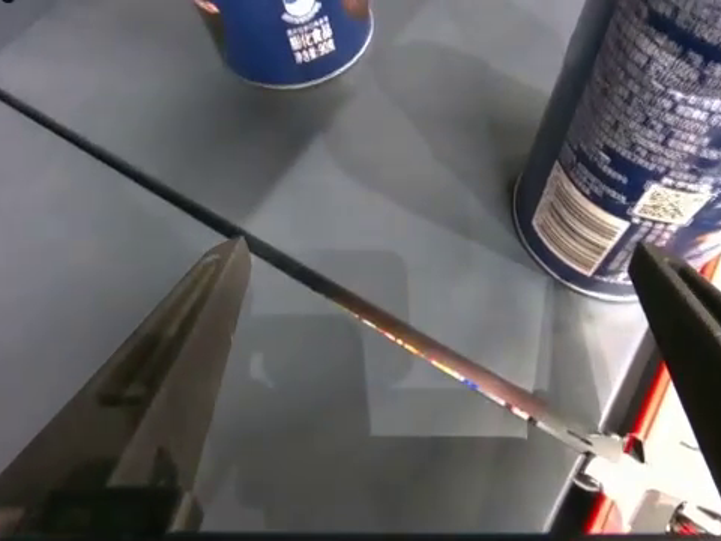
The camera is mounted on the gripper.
Input: How far is the surface at (114, 218) away from the surface at (637, 197)?
Output: approx. 17.8 cm
Input: what is distance of the surface at (283, 244) to the camera
Output: approx. 18.1 cm
Input: I need to know: is the surface at (114, 218) over 11 cm from the camera? Return a boolean.
Output: true
Input: Is the surface at (637, 197) or the surface at (524, 266) the nearer one?
Output: the surface at (637, 197)
Input: For this image, determine the depth of the surface at (543, 406).
Output: approx. 14.4 cm
Input: depth of the surface at (406, 218)
Output: approx. 17.8 cm
Input: what is distance of the surface at (314, 35) to the camera
Output: approx. 19.0 cm
